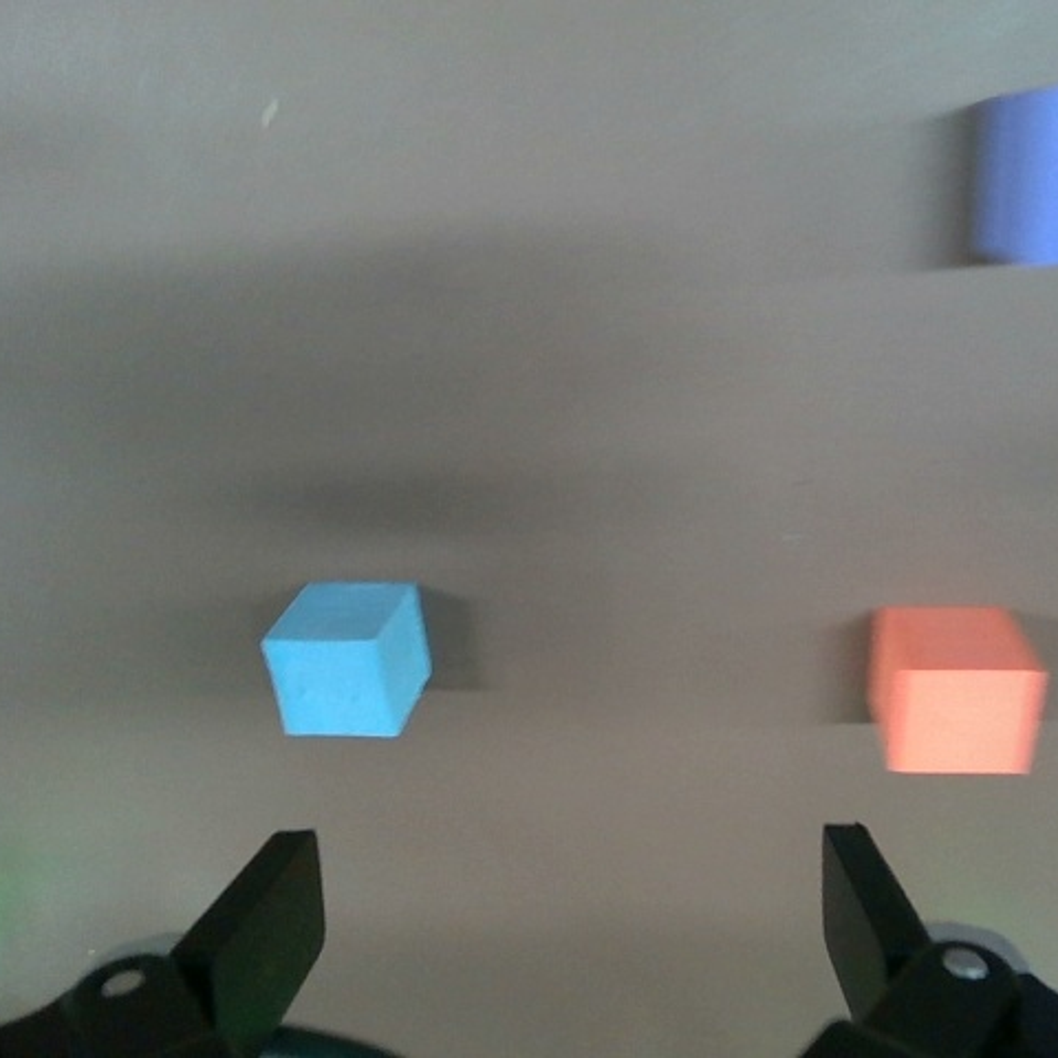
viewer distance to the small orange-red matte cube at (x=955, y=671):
400 mm
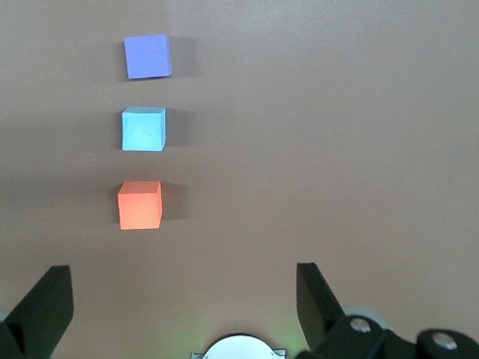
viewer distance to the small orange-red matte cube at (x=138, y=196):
599 mm
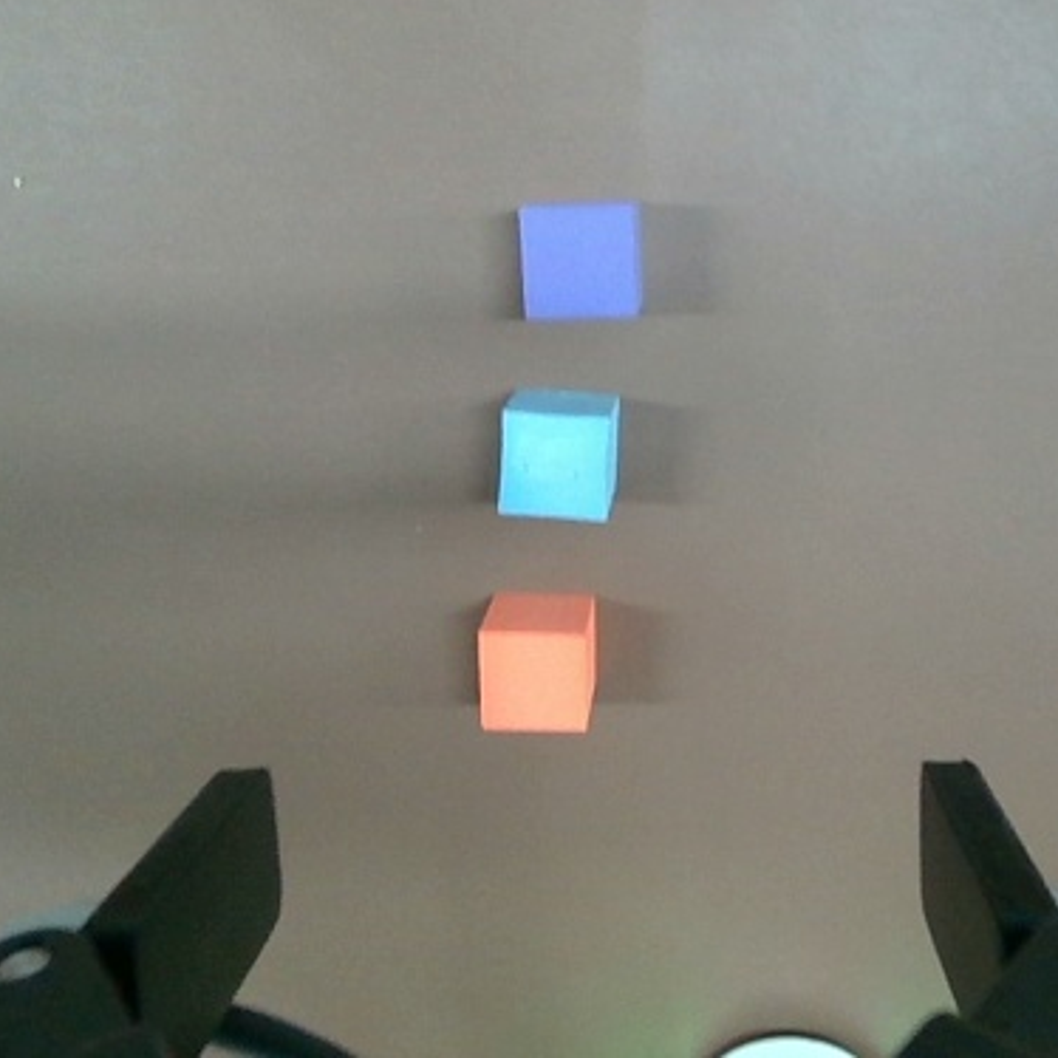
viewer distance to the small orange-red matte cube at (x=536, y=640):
621 mm
